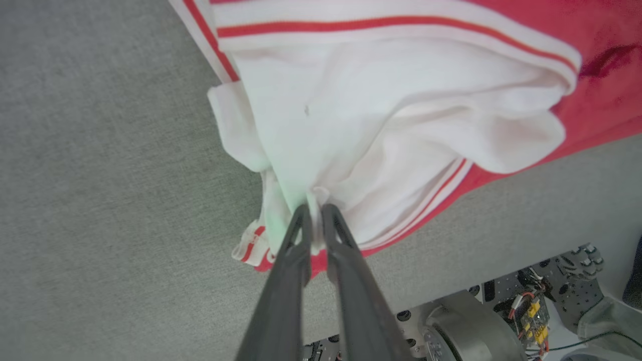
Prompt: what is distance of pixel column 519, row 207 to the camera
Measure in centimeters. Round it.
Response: 18 centimeters

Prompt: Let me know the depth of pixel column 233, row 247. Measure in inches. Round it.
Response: 6 inches

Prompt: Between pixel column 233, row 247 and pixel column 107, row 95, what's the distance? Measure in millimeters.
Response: 107 millimeters

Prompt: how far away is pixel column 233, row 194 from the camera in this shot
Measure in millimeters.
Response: 147 millimeters

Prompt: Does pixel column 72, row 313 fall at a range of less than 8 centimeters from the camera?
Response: No

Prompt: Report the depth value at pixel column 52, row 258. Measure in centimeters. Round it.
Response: 14 centimeters

